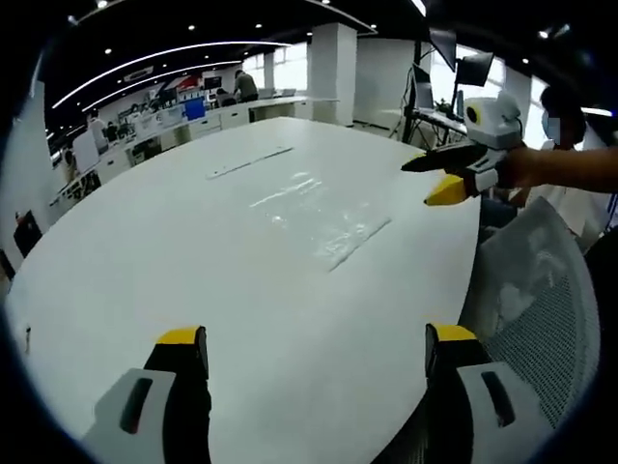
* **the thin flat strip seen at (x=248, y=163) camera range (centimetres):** 54
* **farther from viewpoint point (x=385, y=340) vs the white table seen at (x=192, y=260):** white table seen at (x=192, y=260)
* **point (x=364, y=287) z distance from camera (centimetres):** 24
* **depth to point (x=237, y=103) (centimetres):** 293
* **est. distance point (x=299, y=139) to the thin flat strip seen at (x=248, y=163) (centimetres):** 28
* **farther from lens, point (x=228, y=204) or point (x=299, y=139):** point (x=299, y=139)
